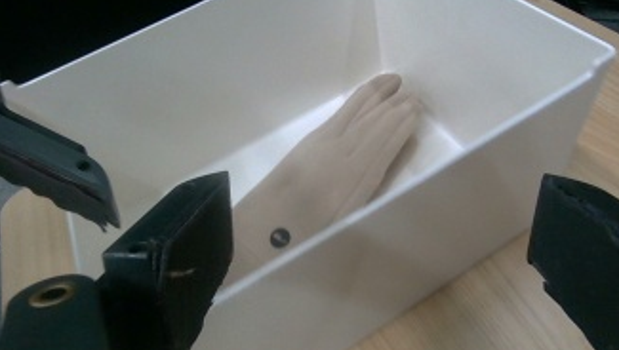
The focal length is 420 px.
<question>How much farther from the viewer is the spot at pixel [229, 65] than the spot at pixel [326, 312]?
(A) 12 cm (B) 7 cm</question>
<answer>A</answer>
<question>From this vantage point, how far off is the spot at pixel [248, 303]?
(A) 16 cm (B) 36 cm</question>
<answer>A</answer>
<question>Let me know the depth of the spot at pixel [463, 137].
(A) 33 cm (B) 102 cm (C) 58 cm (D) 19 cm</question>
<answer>A</answer>
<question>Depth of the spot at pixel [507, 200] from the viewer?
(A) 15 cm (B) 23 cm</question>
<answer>B</answer>
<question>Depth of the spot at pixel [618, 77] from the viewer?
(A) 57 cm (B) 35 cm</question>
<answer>B</answer>
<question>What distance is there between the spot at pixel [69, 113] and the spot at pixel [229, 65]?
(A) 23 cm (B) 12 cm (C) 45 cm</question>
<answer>B</answer>
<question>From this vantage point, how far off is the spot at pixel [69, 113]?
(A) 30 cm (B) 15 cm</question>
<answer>A</answer>
